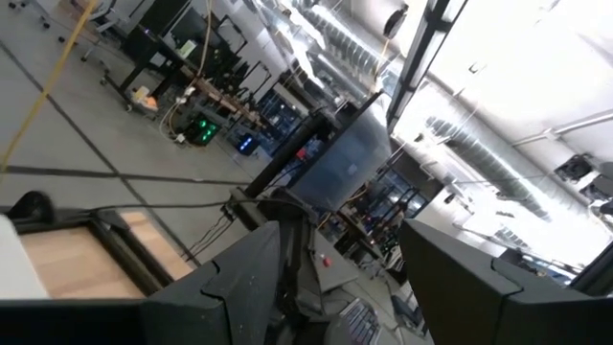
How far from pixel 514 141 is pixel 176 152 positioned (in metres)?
4.16

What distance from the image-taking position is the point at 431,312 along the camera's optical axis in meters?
0.09

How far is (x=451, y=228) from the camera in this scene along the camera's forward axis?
468.3cm

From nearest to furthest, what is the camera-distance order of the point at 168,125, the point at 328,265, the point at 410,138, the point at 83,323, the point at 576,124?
the point at 83,323 → the point at 328,265 → the point at 576,124 → the point at 168,125 → the point at 410,138

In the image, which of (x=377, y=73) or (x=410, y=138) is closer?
(x=377, y=73)

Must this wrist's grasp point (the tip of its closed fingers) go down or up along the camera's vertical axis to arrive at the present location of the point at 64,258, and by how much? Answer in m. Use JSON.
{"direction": "down", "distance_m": 0.122}

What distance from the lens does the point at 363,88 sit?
4.95 meters

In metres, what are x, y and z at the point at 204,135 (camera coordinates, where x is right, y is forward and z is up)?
(-1.587, 4.700, 0.607)

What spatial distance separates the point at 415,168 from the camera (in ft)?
15.91

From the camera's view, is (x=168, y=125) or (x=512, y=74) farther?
(x=168, y=125)

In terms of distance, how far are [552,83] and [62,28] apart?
589.6cm

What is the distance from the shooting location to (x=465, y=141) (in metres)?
3.94

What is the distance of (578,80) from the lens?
250.2 centimetres

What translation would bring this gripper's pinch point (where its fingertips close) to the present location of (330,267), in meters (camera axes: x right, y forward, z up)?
(0.074, 1.098, -0.339)

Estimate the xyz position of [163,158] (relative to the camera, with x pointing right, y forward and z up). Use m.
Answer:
(-1.646, 3.489, 0.193)

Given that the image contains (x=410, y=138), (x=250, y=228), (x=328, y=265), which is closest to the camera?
(x=250, y=228)

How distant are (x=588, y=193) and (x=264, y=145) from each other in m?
4.31

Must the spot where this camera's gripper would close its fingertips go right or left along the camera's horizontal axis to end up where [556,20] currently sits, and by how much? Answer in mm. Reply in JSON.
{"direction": "right", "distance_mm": 1813}

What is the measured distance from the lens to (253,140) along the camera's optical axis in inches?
213.40

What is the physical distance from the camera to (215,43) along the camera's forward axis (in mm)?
4548

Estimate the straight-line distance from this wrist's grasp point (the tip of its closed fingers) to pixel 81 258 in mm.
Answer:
622

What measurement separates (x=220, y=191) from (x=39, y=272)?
3.65 metres

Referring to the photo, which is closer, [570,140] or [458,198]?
[570,140]

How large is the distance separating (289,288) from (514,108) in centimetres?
365.1

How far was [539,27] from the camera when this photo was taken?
2.39 m

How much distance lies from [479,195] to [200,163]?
13.471 ft

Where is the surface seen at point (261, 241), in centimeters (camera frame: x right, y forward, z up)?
(-1.3, 8.6, -1.8)
